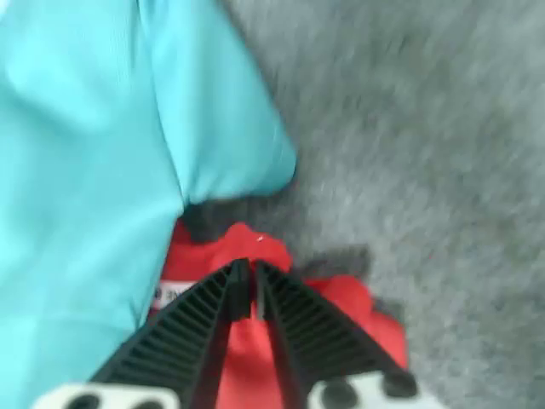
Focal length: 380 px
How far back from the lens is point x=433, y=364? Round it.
19cm.
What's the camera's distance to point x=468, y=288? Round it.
19cm.
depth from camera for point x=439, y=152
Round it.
17cm.
